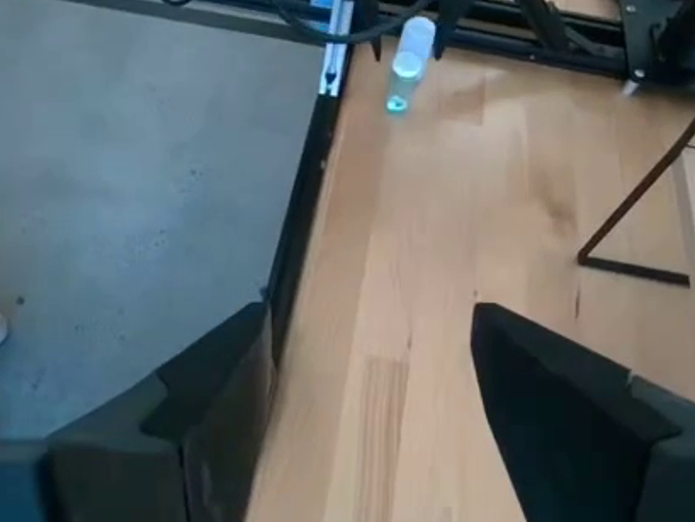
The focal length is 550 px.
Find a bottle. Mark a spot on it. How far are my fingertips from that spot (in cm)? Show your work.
Where the fingertips would meet: pixel (372, 335), depth ~ 10.9 cm
Bottle: pixel (412, 53), depth ~ 52.2 cm
Ahead = object depth - fingertip depth = 52.2 - 10.9 = 41.3 cm
Right of the fingertips ~ 7.8 cm
Down from the fingertips ~ -19.6 cm
Distance = sqrt(ahead**2 + right**2 + down**2) = sqrt(41.3**2 + 7.8**2 + (-19.6)**2) = 46.4 cm
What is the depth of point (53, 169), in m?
1.419
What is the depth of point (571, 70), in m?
0.610
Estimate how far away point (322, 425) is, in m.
0.409
